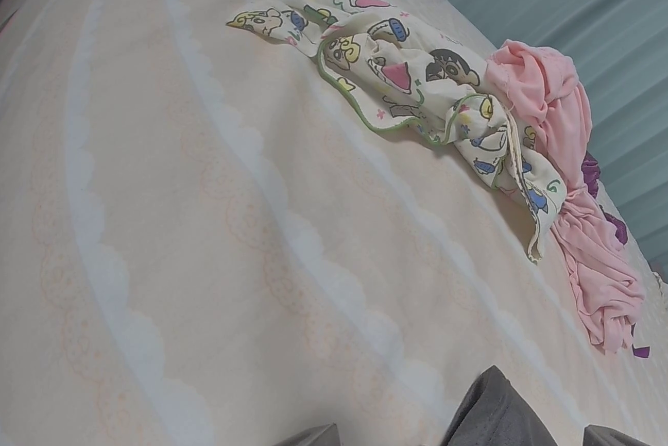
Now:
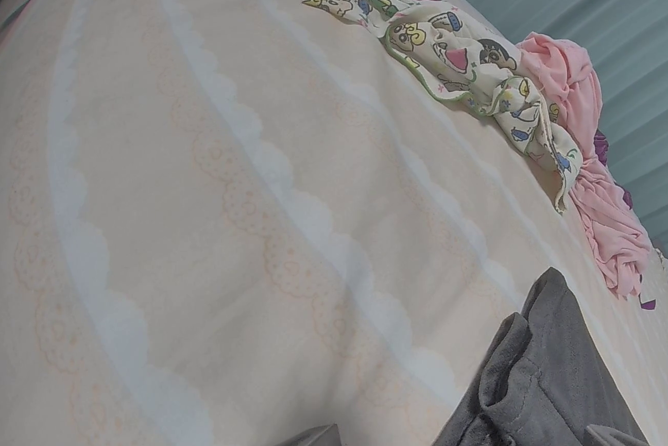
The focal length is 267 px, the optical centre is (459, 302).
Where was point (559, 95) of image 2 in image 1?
[535, 116]
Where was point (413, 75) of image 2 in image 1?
[345, 100]
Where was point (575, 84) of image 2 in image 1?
[555, 102]
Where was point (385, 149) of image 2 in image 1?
[258, 224]
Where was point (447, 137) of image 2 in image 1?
[372, 182]
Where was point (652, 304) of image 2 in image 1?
[646, 350]
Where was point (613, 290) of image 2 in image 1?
[598, 346]
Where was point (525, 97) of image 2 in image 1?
[488, 120]
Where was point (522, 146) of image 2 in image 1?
[489, 180]
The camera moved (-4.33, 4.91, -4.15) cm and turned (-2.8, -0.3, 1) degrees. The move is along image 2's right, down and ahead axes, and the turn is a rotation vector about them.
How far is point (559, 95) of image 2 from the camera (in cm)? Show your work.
In image 1: (535, 116)
Lens distortion: too large to triangulate
Depth by eye: about 22.8 cm
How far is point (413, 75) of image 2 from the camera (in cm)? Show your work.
In image 1: (345, 100)
Lens distortion: too large to triangulate
Depth by eye: about 19.2 cm
